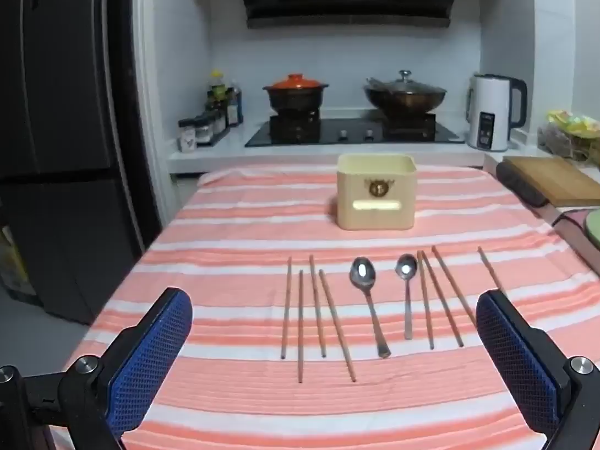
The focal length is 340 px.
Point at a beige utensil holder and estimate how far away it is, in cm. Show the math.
Pixel: (376, 184)
Edges: (337, 192), (415, 192)
Apparent size = 415 − 337 = 78 px
True size ≈ 15.6 cm
Depth = focal length × true size ÷ apparent size = 340 × 15.6 ÷ 78 = 68.0 cm
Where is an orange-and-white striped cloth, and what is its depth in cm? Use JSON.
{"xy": [235, 443], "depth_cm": 27.4}
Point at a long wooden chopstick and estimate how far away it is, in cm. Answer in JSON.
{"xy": [323, 281], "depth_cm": 54.2}
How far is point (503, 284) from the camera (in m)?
0.508
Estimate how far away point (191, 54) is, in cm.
118.9
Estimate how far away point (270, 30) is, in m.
1.400
